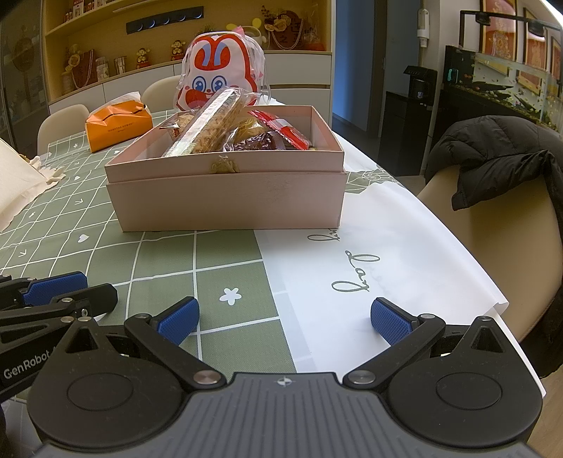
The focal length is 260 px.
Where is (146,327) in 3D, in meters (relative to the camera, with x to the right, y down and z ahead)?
(-0.046, 0.030, 0.075)

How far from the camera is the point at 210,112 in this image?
0.810ft

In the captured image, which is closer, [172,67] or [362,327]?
[362,327]

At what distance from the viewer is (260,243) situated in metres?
0.204

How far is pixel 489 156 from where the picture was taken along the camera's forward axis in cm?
37.8

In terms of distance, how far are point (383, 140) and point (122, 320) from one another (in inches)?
95.66

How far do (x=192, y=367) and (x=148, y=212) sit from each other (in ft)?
0.589

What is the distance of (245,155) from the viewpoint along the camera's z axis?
17.9 cm

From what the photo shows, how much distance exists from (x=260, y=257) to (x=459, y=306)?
148 millimetres

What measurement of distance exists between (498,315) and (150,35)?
184.5 centimetres

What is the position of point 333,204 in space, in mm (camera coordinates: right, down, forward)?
(39, -27, 208)

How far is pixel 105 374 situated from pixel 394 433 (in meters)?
0.067

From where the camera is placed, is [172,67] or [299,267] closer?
[299,267]

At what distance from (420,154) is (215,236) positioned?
235.9cm

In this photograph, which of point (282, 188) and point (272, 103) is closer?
point (282, 188)

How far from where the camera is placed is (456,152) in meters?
0.437

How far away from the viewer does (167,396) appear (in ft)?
0.149

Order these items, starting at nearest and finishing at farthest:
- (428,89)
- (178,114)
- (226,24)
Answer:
(178,114), (226,24), (428,89)

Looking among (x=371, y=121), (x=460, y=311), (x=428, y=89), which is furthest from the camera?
(x=371, y=121)

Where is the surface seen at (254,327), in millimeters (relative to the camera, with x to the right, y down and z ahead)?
(-18, 52, 146)

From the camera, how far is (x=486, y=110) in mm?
1243

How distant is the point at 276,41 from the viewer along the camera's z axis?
1.254 meters

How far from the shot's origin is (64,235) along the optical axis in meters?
0.214
